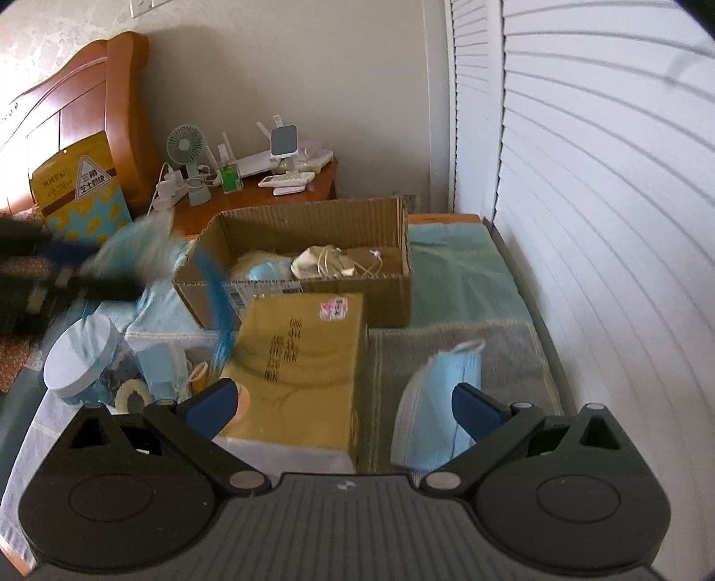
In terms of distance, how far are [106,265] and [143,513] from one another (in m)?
0.144

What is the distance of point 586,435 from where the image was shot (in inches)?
2.62

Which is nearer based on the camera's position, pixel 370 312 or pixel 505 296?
pixel 370 312

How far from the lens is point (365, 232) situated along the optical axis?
0.380 meters

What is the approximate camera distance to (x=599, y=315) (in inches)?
7.67

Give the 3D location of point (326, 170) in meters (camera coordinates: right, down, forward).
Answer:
(-0.050, -0.352, 0.808)

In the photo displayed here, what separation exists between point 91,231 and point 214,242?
0.631 metres

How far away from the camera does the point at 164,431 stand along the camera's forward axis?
69 mm

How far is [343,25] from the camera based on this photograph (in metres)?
0.642

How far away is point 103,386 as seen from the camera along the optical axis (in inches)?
9.25

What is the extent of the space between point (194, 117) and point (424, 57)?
0.688 meters

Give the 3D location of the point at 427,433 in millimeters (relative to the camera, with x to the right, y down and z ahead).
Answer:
(51, 80, 195)

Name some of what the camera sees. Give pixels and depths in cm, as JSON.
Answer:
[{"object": "grey towel", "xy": [514, 353], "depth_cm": 25.4}, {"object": "teal towel", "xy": [451, 272], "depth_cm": 34.7}, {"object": "small fan", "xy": [185, 147], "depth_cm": 68.5}]

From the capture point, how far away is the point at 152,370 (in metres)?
0.248

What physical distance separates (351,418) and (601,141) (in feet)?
0.832

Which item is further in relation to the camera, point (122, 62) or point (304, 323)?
point (122, 62)

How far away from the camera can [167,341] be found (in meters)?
0.331

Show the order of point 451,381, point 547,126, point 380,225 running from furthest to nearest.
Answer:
point 380,225, point 547,126, point 451,381
